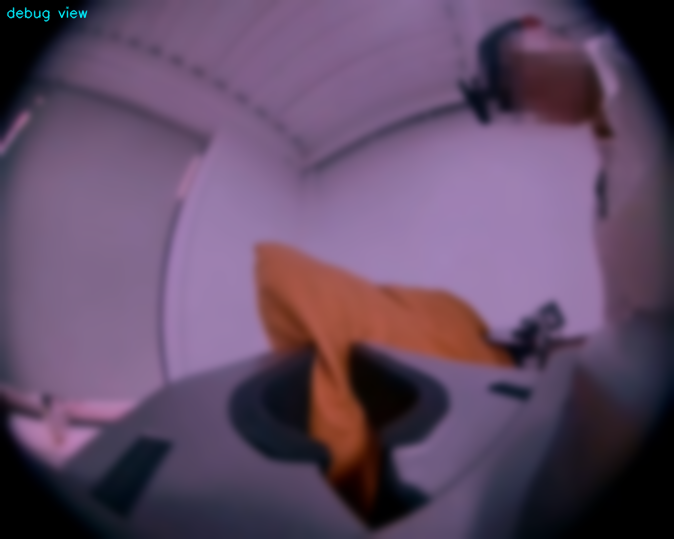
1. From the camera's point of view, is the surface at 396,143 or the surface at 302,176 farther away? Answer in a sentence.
The surface at 302,176 is deeper.
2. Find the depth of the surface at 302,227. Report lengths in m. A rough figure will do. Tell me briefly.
Roughly 1.6 metres from the viewpoint.
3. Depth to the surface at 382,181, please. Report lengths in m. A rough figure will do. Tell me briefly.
Looks like 1.3 metres.
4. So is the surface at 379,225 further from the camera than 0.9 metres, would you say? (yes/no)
Yes
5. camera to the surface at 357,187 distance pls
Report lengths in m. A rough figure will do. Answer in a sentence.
The camera is 1.4 metres from the surface at 357,187.
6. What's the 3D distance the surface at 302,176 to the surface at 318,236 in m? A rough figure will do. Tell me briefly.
Close to 0.8 metres.
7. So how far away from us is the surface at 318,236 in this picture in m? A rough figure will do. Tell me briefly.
About 1.5 metres from the camera.
